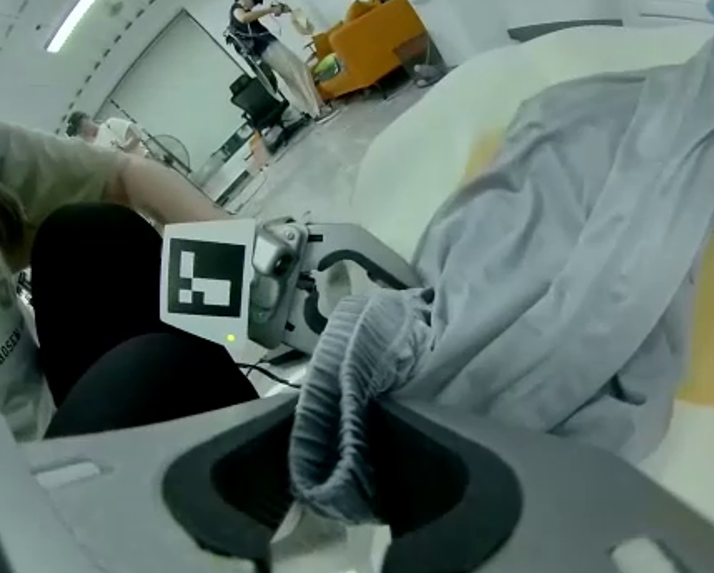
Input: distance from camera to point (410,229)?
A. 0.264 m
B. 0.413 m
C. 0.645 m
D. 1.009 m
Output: A. 0.264 m
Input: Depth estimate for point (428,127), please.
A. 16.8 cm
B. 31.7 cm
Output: B. 31.7 cm
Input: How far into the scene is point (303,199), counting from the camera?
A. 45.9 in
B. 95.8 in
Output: A. 45.9 in
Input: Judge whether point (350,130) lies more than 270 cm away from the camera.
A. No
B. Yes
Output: A. No
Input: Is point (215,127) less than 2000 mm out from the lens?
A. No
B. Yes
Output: A. No
